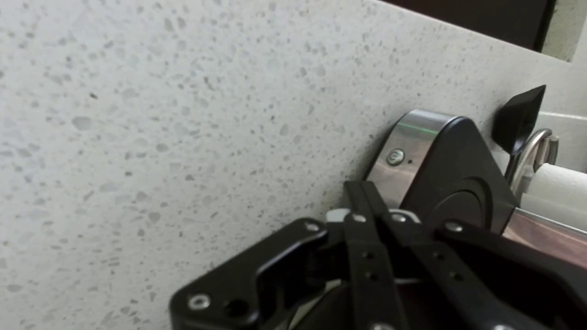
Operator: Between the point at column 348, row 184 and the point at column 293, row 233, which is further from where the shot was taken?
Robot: point at column 348, row 184
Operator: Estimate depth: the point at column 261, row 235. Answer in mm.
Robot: 163
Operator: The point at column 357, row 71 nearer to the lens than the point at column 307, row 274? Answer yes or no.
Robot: no
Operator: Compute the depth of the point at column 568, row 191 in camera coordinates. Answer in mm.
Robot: 360
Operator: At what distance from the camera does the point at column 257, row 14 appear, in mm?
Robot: 129
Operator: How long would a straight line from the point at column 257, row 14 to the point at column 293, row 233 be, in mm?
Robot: 84
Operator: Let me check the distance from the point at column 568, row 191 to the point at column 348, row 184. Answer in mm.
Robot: 333
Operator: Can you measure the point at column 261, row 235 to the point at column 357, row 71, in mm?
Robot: 95
